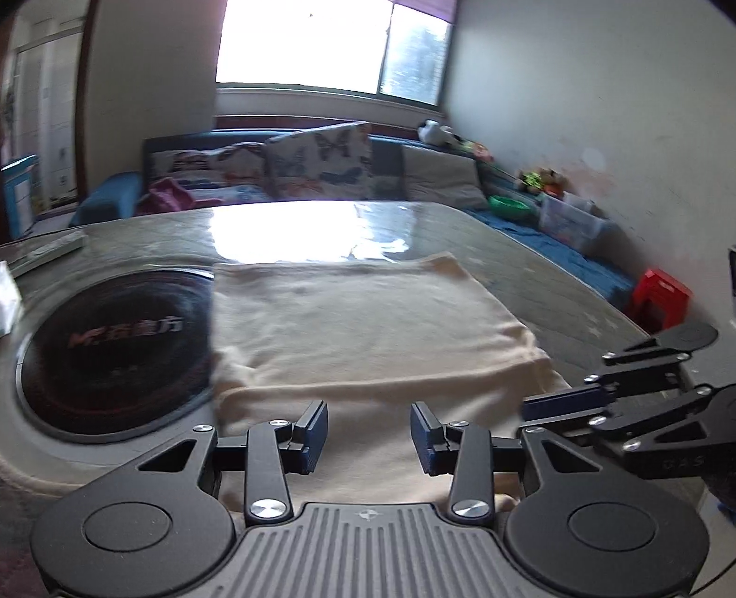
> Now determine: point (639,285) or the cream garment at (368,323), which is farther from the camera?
point (639,285)
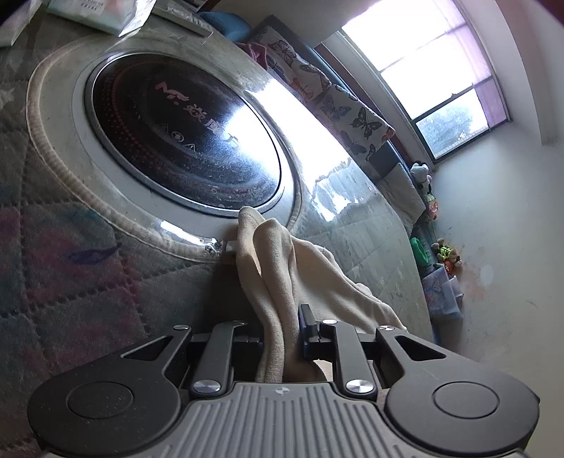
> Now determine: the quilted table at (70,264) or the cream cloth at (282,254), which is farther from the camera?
the cream cloth
